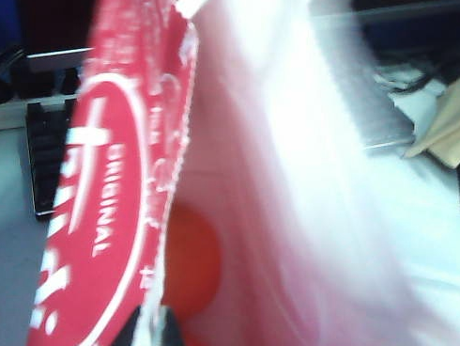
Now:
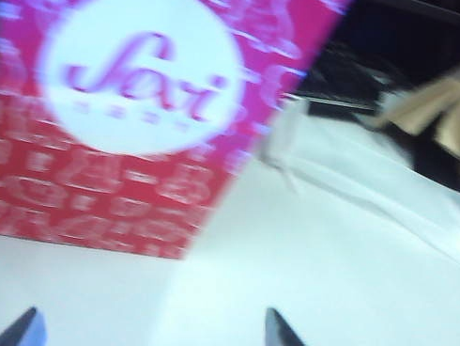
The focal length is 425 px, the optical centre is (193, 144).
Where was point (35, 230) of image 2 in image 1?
out of view
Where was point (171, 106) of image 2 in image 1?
out of view
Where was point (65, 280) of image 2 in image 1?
out of view
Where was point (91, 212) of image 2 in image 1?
out of view
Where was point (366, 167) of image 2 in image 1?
[410, 224]
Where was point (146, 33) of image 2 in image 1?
out of view
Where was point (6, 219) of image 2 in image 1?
out of view
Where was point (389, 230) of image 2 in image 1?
[449, 309]
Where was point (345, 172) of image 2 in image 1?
[389, 241]
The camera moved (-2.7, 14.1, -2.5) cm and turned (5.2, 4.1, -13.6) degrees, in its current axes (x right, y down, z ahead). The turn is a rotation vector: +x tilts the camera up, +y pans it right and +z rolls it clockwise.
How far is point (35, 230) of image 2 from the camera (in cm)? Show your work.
Match in image 1: out of view, so can't triangulate
Depth by eye ~ 24.9 cm
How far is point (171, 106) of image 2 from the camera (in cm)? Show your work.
Match in image 1: out of view, so can't triangulate
Depth by eye ~ 18.9 cm
